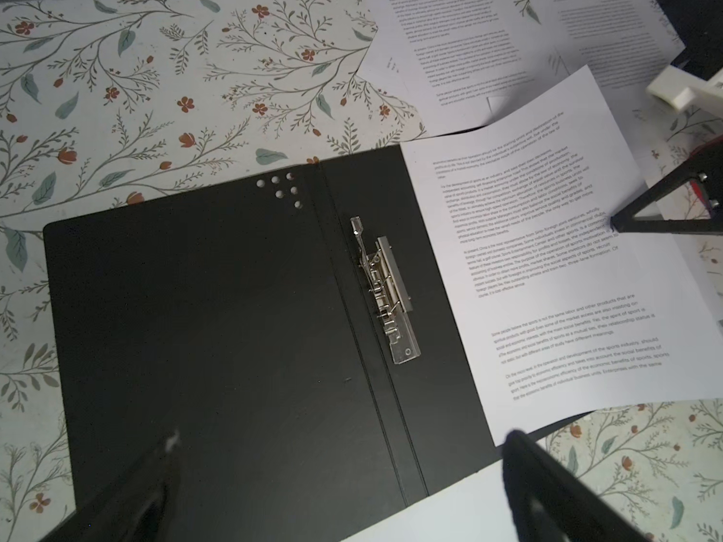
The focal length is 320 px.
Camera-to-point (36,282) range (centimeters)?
~25.5cm
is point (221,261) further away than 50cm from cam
no
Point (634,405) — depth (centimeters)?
~34.8cm
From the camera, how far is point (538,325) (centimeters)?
~34.5cm
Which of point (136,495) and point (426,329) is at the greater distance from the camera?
point (426,329)
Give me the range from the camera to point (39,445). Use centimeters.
~23.2cm
